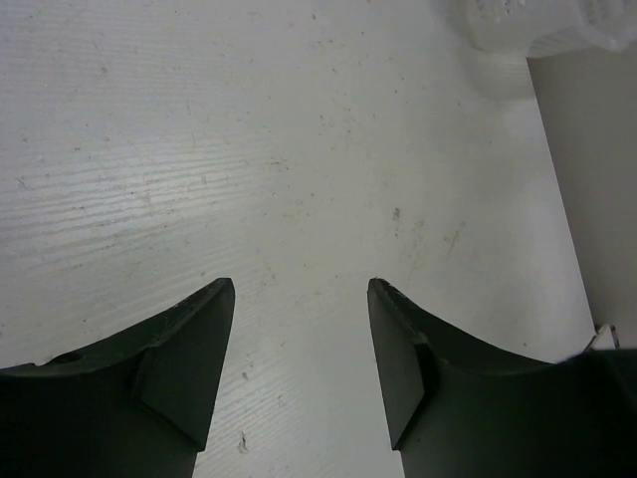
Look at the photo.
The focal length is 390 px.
the point at (x=471, y=38) distance from viewpoint: 44.1 centimetres
straight-line distance the point at (x=51, y=51) to the point at (x=231, y=303): 14.1 centimetres
estimated 3D distance, the point at (x=141, y=106) to the point at (x=285, y=406): 18.3 centimetres
more distant: the point at (x=251, y=100) or the point at (x=175, y=333): the point at (x=251, y=100)
